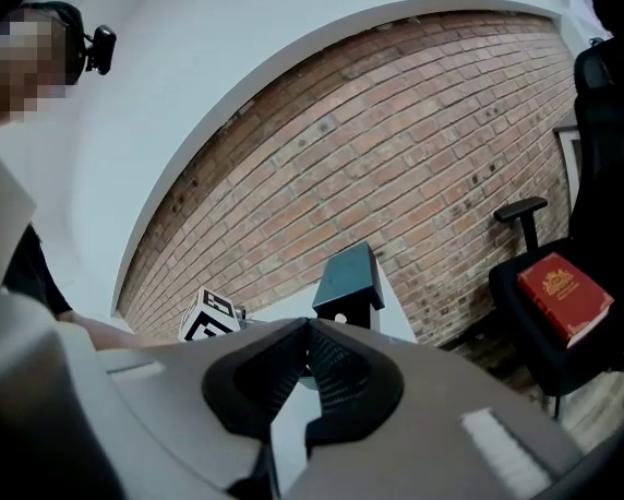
From the viewpoint of this photo, the spot at pixel column 196, row 283 is 77cm away.
Taking depth into account, the spot at pixel column 440, row 264 and the spot at pixel column 240, row 294 are 86cm apart.
Along the camera's viewing axis, the spot at pixel column 240, row 294 is 73cm out.
For the spot at pixel column 190, row 239 versus the spot at pixel column 359, row 175, closer to the camera is the spot at pixel column 359, row 175.
The distance between the lens and the spot at pixel column 166, row 178 is 48cm.
Measured in 3D, the distance from the spot at pixel column 166, row 178 to the spot at pixel column 196, row 283 is 54cm.
